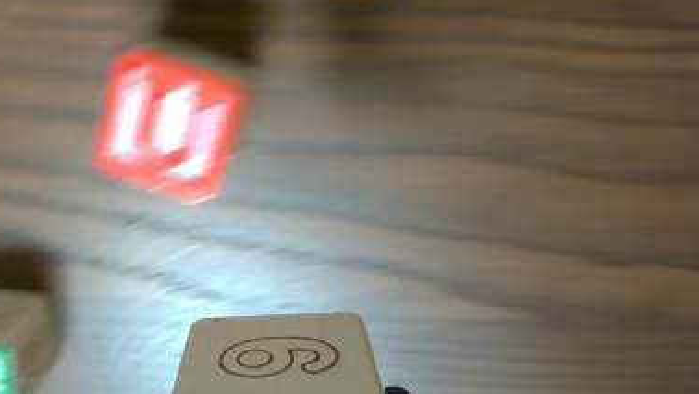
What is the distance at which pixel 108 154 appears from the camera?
0.459 ft

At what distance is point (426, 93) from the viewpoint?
170 mm

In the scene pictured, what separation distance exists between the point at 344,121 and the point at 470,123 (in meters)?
0.04

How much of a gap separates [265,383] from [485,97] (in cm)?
11.2

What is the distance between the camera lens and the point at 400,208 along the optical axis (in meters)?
0.18

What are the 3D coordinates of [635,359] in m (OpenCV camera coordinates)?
(0.090, 0.052, 0.202)

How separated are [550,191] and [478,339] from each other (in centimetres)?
5.2

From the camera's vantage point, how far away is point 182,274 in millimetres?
185

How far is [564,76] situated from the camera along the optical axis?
170 mm

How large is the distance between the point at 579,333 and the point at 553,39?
0.09 metres

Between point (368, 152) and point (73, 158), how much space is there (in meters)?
0.09

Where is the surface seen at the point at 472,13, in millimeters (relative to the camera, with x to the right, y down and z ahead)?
(31, -47, 163)

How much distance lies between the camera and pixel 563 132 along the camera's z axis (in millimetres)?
175

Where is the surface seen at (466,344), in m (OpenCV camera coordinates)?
(0.037, 0.048, 0.198)

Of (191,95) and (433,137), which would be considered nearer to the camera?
(191,95)

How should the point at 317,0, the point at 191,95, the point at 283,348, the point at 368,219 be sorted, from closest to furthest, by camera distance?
1. the point at 283,348
2. the point at 191,95
3. the point at 317,0
4. the point at 368,219

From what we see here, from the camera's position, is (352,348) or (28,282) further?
(28,282)

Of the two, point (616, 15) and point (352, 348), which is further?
point (616, 15)

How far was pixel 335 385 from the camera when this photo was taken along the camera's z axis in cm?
8.7

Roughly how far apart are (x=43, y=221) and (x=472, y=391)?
0.492 ft

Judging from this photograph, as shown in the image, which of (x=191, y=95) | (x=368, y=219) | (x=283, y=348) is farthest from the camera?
(x=368, y=219)

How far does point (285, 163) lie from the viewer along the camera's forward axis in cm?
17.4

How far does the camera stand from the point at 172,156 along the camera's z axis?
0.14 meters
